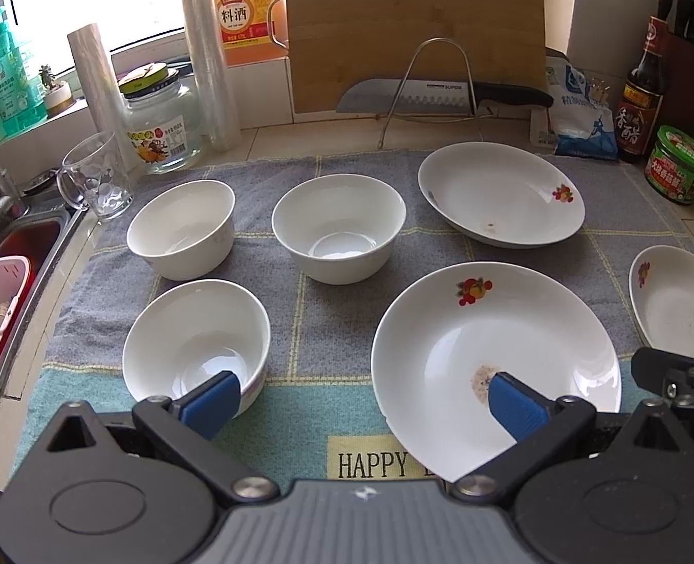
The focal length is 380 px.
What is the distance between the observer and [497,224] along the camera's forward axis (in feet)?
1.201

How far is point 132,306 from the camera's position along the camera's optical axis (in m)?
0.330

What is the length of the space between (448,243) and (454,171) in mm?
108

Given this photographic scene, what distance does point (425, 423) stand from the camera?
0.234m

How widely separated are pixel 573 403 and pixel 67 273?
0.495m

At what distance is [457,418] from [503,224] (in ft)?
0.702

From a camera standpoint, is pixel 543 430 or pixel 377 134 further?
pixel 377 134

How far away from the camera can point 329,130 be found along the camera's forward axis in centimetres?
52.8

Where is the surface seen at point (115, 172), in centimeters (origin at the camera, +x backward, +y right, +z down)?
(-40.6, -29.3, -13.8)

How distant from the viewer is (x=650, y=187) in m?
0.423

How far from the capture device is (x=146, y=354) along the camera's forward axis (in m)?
0.247

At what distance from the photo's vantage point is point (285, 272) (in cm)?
34.6

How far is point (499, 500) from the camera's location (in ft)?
0.182

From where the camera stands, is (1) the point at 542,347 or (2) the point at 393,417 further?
(1) the point at 542,347

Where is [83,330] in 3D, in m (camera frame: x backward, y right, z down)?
(-0.306, -0.257, 0.046)

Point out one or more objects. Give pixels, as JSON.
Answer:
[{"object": "sink", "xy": [35, 237]}]

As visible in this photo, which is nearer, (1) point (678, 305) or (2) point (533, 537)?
(2) point (533, 537)

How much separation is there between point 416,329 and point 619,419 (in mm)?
203
